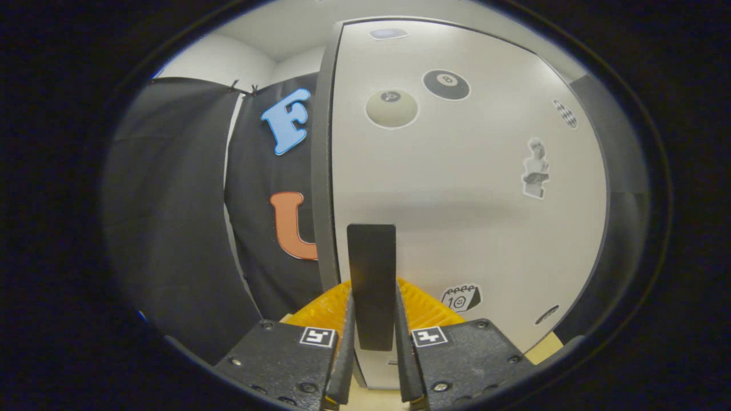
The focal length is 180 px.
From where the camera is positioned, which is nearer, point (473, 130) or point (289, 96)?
point (473, 130)

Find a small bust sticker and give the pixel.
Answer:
[536, 169]

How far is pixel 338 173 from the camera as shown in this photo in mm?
153

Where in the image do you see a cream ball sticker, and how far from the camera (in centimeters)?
(392, 108), 14.3 centimeters

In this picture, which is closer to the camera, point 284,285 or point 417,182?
point 417,182

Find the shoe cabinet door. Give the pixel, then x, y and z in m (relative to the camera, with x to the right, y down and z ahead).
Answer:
(457, 188), at (0.069, -0.017, 0.134)

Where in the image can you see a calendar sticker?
(461,298)

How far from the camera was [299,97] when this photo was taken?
26.54 inches

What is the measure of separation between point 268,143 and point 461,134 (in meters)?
0.815

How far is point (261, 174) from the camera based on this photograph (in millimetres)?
683

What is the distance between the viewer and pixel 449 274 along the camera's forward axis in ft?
0.445

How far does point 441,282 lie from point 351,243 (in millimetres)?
90

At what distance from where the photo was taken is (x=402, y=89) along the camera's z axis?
0.459 ft

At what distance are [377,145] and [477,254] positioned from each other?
0.136m

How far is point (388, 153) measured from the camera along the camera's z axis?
0.145m

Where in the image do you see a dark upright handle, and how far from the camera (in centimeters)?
(371,279), 11.4 centimeters

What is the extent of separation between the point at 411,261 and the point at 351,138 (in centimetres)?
12.9

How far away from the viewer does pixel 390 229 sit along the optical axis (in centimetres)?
11.3

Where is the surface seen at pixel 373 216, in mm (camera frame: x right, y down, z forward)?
(2, 8, 147)

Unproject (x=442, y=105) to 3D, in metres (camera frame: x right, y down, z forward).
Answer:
(0.066, -0.106, 0.133)

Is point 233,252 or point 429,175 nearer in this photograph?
point 429,175

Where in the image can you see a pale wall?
[228, 57]

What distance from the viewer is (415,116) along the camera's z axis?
13.9cm
